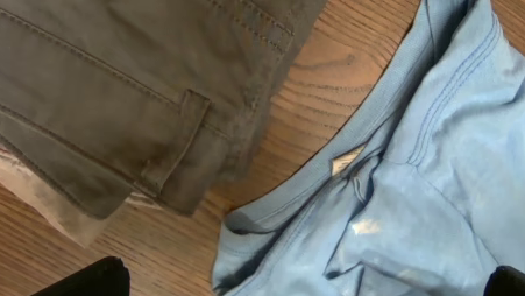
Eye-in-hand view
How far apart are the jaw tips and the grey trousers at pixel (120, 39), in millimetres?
Approx. 124 mm.
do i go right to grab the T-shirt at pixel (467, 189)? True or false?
True.
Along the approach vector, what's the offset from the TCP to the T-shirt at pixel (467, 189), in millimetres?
Approx. 142 mm.
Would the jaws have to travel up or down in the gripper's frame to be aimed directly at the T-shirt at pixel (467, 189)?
Down.
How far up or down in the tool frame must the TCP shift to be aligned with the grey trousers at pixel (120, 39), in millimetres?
43 mm up.
